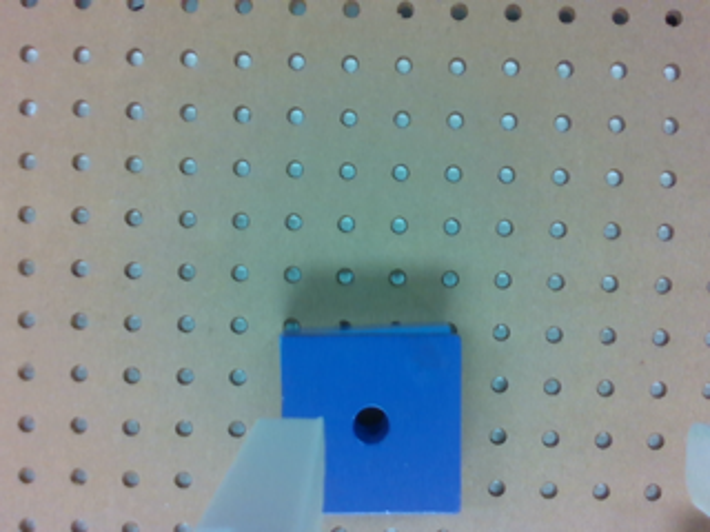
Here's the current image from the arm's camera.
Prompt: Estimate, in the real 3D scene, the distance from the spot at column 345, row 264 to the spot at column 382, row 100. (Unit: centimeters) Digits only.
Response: 8.1

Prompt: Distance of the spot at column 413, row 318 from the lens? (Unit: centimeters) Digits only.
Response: 33.0

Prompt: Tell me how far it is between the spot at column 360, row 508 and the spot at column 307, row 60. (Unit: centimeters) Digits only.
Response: 20.8

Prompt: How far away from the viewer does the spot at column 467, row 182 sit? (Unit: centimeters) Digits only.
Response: 32.7

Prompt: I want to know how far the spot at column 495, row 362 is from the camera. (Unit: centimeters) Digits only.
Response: 33.1

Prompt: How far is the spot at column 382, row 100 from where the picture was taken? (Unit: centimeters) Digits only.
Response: 32.6

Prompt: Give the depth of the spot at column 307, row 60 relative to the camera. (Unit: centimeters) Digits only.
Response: 32.5

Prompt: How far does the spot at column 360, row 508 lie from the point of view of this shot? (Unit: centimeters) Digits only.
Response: 30.4

